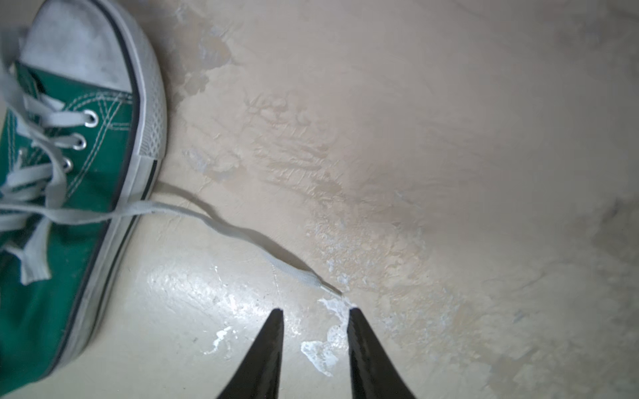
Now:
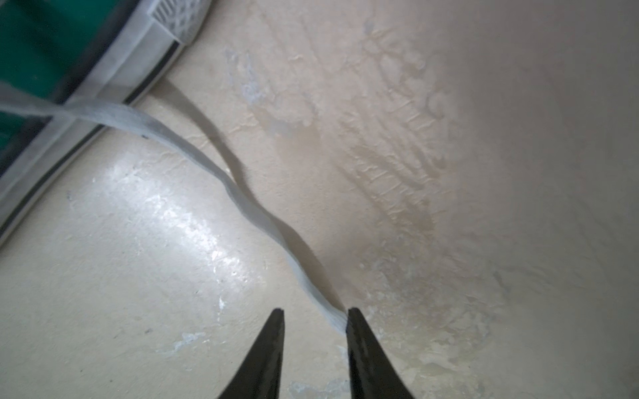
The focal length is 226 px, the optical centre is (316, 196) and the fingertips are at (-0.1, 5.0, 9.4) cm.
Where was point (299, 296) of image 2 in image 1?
[278, 273]
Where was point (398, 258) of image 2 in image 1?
[329, 218]
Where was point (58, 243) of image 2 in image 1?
[130, 300]
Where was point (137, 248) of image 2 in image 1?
[172, 284]
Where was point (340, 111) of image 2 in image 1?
[252, 150]
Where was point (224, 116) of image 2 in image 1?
[193, 184]
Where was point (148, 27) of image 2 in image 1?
[139, 160]
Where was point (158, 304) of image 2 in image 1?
[195, 317]
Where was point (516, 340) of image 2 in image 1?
[451, 240]
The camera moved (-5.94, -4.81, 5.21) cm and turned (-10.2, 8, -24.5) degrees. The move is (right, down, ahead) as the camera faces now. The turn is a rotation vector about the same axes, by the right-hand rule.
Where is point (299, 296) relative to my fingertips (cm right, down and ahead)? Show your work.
In image 1: (278, 273)
Lens distortion: small
Corrected for the turn = (278, 273) rotated by (10.2, -8, 24.5) degrees = (227, 204)
Shift in y = 204 − 296 = -92 px
Pixels from centre = 204 − 196 = 8 px
Depth = (focal length × move down − pixels from centre × move ahead) ÷ shift = (226 × (-4.81) − 8 × 5.21) ÷ (-92) = (-1087.06 − 41.68) ÷ (-92) = -1128.74 ÷ (-92) = 12.3 cm
Right of the camera ≈ -0.9 cm
Down from the camera ≈ 5.1 cm
From the fingertips = (right, down, depth) − fingertips = (-0.9, 5.1, 12.3) − (-0.1, 5.0, 9.4) = (-0.8, 0.1, 2.9) cm
Would closing now pinch that exact spot? no
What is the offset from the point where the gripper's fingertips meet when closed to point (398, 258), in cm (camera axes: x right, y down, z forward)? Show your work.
In image 1: (329, 218)
Lens distortion: small
Corrected for the turn = (329, 218) rotated by (10.2, -8, 24.5) degrees = (296, 176)
Shift in x = 296 − 398 = -102 px
Pixels from centre = 296 − 316 = -20 px
Depth = (focal length × move right − pixels from centre × move ahead) ÷ shift = (226 × (-5.94) − (-20) × 5.21) ÷ (-102) = (-1342.44 − (-104.2)) ÷ (-102) = -1238.24 ÷ (-102) = 12.1 cm
Right of the camera ≈ 4.5 cm
Down from the camera ≈ 3.2 cm
From the fingertips = (right, down, depth) − fingertips = (4.5, 3.2, 12.1) − (-0.1, 5.0, 9.4) = (4.6, -1.8, 2.7) cm
Would closing now pinch that exact spot? no
